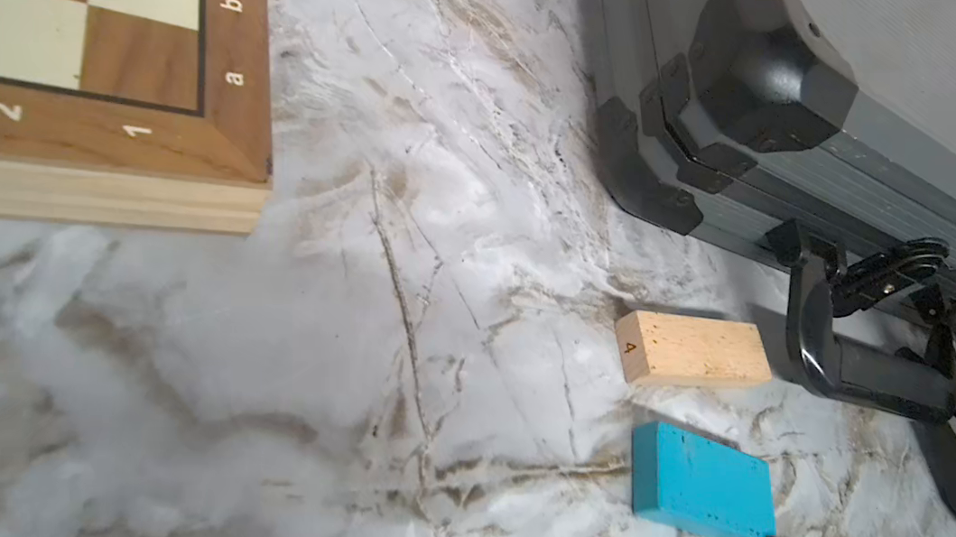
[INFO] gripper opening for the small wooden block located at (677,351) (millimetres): 27
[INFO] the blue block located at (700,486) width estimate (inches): 1.3
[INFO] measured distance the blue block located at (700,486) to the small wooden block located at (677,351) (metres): 0.048
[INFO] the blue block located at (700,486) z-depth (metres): 0.220
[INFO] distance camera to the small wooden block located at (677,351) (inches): 9.6
